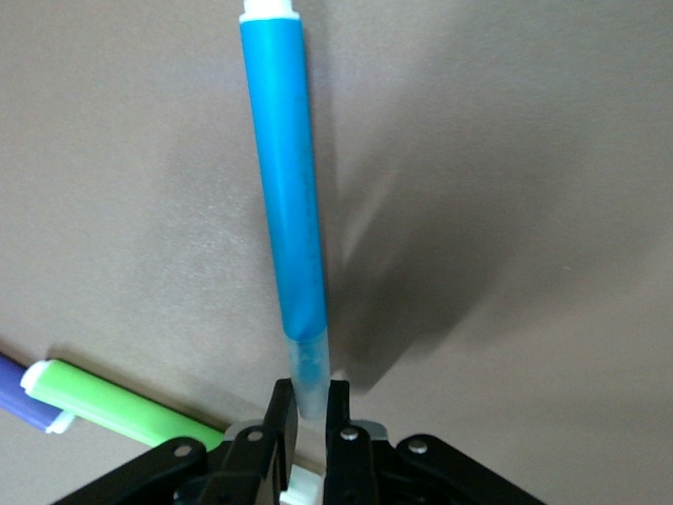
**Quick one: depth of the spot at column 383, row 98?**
11.9 cm

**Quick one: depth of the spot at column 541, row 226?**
13.1 cm

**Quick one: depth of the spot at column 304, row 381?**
14.6 cm

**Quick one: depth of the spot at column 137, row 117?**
12.6 cm

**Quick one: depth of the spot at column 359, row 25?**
11.1 cm

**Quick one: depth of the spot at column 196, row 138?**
12.7 cm

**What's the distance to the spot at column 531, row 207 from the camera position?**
12.9 cm

